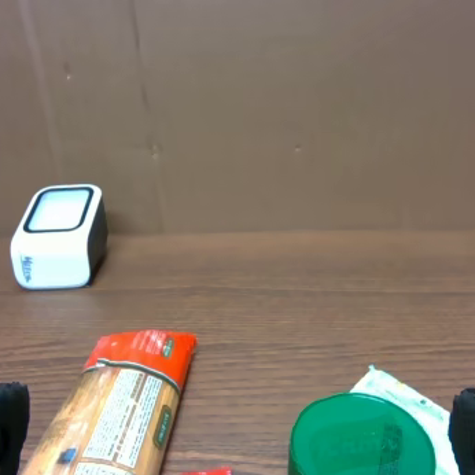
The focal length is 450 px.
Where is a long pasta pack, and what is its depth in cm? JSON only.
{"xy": [98, 457], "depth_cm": 26.0}
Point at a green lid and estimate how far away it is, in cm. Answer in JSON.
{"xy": [360, 445], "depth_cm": 19.7}
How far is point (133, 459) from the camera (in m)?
0.266
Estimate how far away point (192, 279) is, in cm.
52.0
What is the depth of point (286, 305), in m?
0.460
